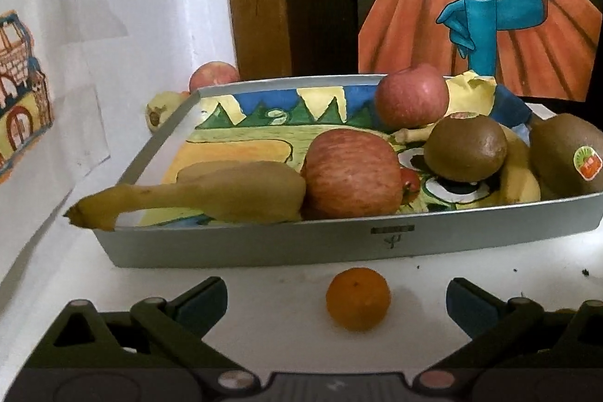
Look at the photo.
Give the 3D distance separating the tangerine @ 357,296 and the red apple @ 411,98. In inches, please. Round it.

8 inches

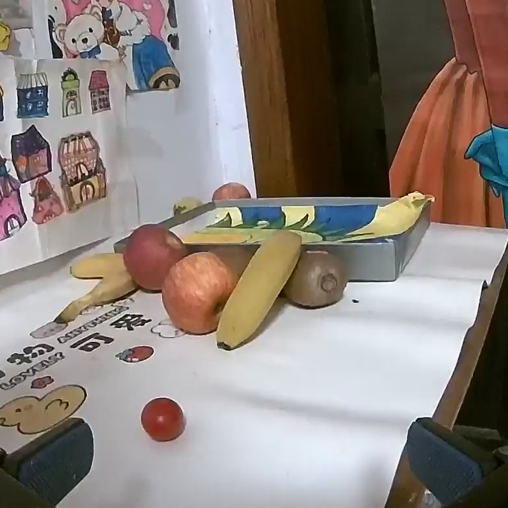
Give the 3D distance separating the kiwi @ 317,281 and the small red tomato @ 163,419. In inches, please. Round it.

8 inches

